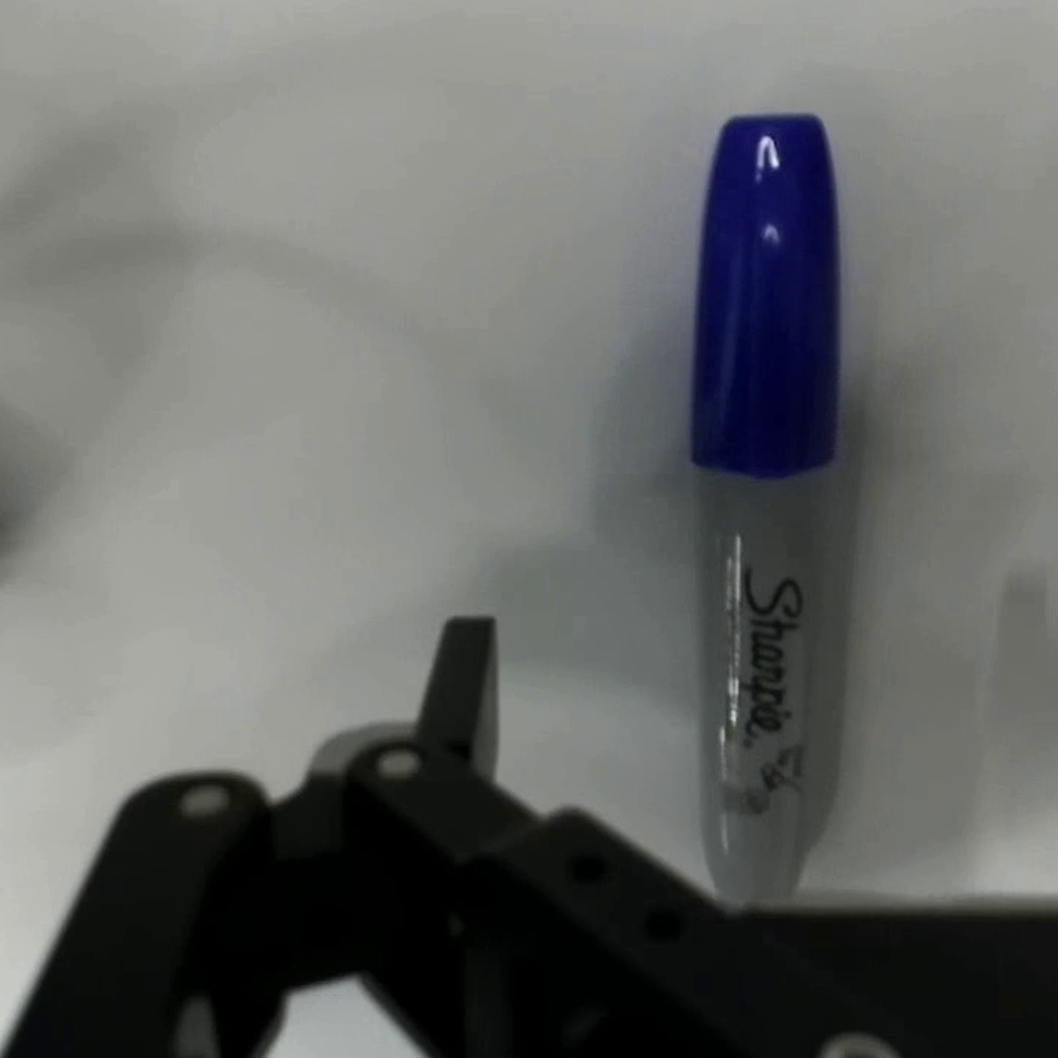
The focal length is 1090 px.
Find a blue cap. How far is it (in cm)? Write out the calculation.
Pixel: (767, 360)
Endpoints: (763, 477), (772, 116)
Size in pixels = √((772 - 763)² + (477 - 116)²) = 361 px
Actual size ≈ 4.8 cm
Depth = focal length · actual size / size in pixels = 1090 · 4.8 / 361 = 14.5 cm
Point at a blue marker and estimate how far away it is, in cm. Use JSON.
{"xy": [767, 256], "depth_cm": 14.3}
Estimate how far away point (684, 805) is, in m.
0.20
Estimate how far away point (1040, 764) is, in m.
0.19
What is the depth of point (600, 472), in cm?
17.3
